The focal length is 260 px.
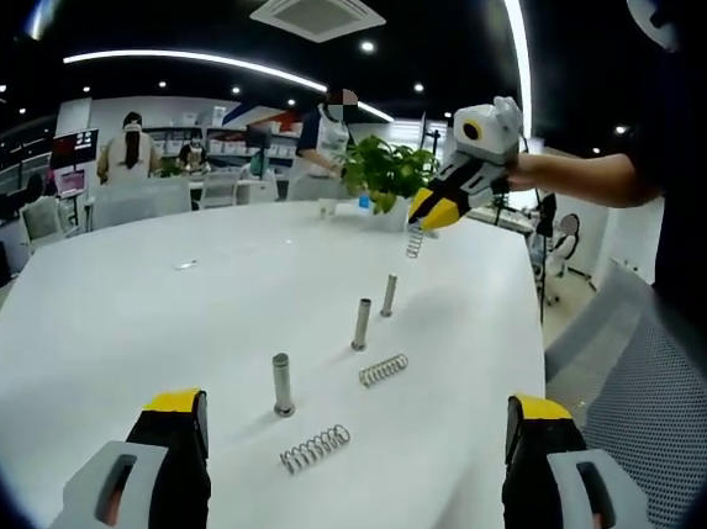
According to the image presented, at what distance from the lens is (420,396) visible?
21.1 centimetres

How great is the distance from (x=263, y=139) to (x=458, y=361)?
406.3cm

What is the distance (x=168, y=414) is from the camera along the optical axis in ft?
0.214

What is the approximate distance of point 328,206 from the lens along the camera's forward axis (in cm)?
90.6

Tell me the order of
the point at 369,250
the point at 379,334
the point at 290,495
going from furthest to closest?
the point at 369,250, the point at 379,334, the point at 290,495

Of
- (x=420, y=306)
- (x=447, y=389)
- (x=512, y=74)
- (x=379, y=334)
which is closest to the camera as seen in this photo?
(x=447, y=389)

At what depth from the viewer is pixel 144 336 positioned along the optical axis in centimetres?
22.3

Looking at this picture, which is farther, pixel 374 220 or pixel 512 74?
pixel 512 74

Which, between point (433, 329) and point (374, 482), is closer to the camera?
point (374, 482)

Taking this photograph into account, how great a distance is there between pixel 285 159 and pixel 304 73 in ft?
5.786

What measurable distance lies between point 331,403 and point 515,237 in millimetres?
1493

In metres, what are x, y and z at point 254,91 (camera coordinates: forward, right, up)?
(4.087, -1.983, 3.435)

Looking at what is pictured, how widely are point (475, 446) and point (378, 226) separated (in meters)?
0.807

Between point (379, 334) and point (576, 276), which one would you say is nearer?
point (379, 334)

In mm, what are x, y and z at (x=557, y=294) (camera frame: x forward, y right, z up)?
(2760, 2776, -374)

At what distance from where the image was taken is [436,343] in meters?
0.295

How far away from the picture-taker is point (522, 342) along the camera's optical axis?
0.996ft

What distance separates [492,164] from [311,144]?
1.356 metres

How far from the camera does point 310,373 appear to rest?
0.228m

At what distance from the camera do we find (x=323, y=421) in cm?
17.7

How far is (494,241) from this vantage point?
105.3cm

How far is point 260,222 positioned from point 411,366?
713 millimetres

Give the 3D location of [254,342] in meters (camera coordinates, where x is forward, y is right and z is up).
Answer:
(0.260, -0.108, -0.083)
